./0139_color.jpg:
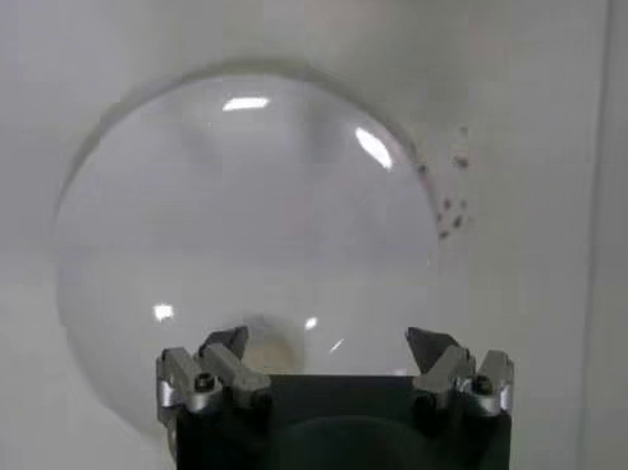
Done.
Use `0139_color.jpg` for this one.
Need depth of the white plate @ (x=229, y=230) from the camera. Roughly 359 millimetres.
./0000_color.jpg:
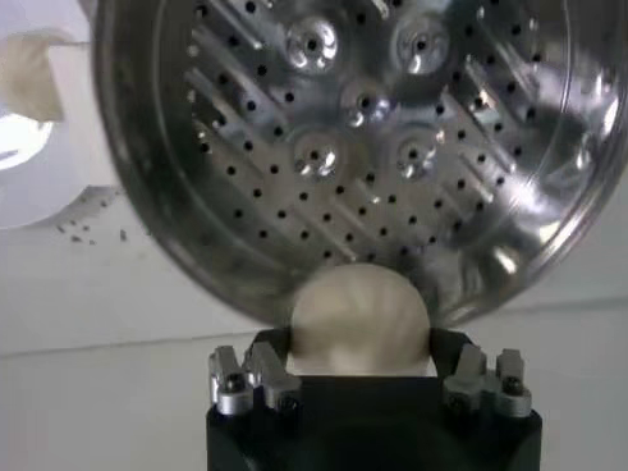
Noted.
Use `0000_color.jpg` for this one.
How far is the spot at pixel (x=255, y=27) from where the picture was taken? Roughly 271 millimetres.
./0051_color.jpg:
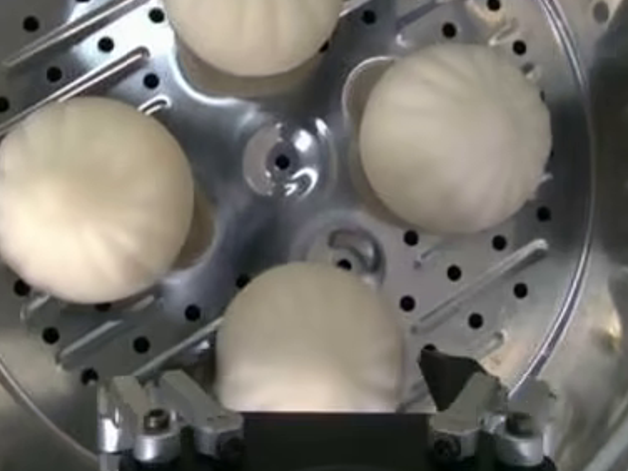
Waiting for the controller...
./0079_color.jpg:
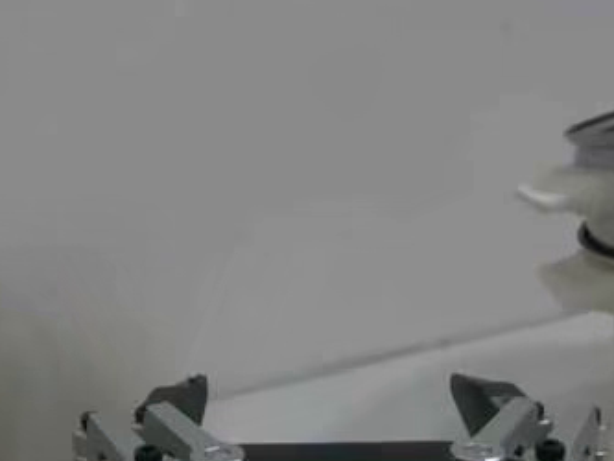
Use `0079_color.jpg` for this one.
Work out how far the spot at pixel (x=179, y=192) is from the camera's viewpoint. Roughly 687 millimetres.
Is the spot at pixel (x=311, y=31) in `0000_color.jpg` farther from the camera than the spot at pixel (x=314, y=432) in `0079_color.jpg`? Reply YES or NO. NO.
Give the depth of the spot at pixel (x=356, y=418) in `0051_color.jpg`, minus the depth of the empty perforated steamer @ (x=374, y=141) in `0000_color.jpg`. -139 millimetres.
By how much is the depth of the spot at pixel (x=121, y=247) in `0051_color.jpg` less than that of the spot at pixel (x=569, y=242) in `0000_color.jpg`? 69 millimetres.
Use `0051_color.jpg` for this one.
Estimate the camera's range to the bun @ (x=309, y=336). Roughly 205 millimetres.
